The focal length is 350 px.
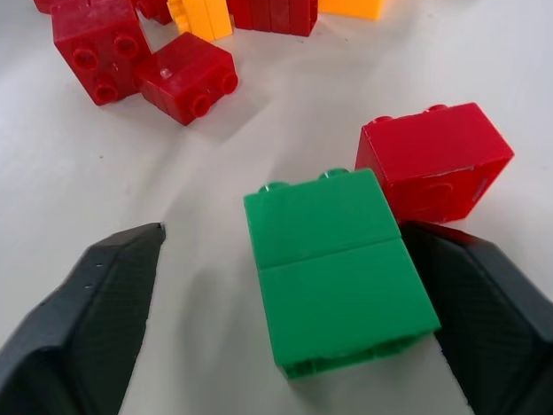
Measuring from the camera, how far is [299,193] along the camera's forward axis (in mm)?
85

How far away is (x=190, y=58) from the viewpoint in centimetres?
13.6

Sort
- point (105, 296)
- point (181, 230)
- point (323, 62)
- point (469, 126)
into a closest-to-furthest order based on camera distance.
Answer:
point (105, 296) < point (469, 126) < point (181, 230) < point (323, 62)

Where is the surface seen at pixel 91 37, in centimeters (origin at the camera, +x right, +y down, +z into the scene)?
(-6.7, -6.2, 12.4)

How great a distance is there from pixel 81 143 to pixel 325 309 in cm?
12.3

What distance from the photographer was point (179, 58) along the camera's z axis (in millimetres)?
136

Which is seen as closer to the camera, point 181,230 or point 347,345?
point 347,345

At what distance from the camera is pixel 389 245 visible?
3.03 inches

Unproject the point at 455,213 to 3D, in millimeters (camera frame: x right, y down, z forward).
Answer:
(53, 2, 104)

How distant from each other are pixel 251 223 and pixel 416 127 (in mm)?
52

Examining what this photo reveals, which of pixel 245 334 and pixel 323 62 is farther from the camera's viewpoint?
pixel 323 62

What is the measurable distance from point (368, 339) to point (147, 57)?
13.1 centimetres

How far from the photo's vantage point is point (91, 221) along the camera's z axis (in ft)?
0.396

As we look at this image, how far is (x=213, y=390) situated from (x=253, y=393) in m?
0.011

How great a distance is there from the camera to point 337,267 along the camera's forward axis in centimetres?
7.5

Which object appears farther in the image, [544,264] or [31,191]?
[31,191]

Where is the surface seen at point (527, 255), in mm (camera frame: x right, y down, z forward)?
(74, 14, 103)

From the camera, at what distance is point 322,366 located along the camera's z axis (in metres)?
0.080

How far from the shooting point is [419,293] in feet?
0.232

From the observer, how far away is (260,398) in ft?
0.292

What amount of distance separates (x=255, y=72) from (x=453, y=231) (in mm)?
106

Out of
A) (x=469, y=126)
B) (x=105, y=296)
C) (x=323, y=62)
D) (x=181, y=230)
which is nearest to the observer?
(x=105, y=296)
